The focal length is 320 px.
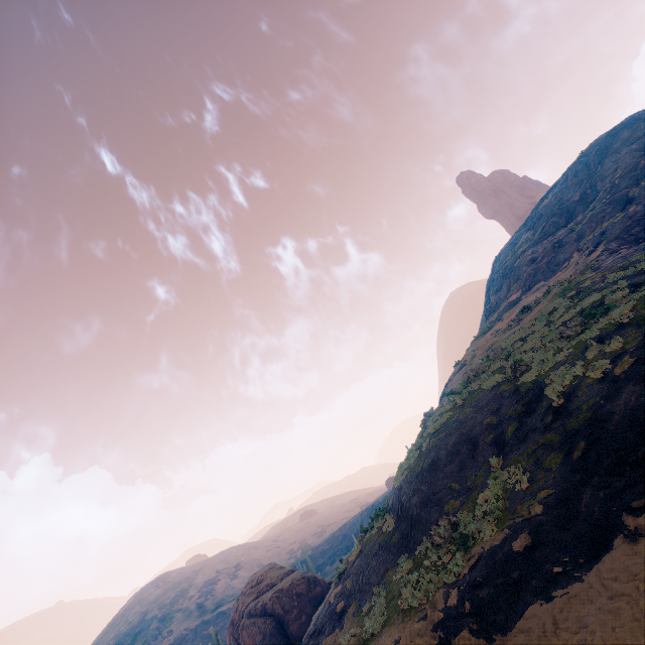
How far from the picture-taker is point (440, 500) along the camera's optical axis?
1291cm

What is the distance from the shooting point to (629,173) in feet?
101

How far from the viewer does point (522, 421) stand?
12.3 meters

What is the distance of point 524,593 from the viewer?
7.76 meters

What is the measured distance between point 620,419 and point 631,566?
376cm

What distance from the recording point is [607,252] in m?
23.9

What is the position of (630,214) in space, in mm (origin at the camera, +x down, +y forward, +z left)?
(-8713, 25938, -24762)

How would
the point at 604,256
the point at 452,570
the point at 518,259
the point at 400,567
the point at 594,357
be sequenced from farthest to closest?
the point at 518,259 → the point at 604,256 → the point at 400,567 → the point at 594,357 → the point at 452,570

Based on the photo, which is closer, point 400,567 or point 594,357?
point 594,357

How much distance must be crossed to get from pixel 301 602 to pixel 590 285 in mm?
24383

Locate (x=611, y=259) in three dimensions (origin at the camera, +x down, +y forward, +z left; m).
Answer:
(-4.25, 21.78, -19.50)

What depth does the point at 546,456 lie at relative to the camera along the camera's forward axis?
402 inches

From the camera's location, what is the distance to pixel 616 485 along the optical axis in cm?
808

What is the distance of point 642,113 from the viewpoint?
3628 cm

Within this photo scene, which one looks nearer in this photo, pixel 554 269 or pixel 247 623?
pixel 247 623

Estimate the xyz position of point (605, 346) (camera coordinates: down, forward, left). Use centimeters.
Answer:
(83, 1126, -987)

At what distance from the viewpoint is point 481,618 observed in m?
8.00

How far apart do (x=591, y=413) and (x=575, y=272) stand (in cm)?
1793

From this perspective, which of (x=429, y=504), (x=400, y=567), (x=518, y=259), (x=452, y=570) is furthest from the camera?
(x=518, y=259)

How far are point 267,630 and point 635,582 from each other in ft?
63.9

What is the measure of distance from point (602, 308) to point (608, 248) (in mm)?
15220

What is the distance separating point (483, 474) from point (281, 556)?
243 feet

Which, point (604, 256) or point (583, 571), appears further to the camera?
point (604, 256)
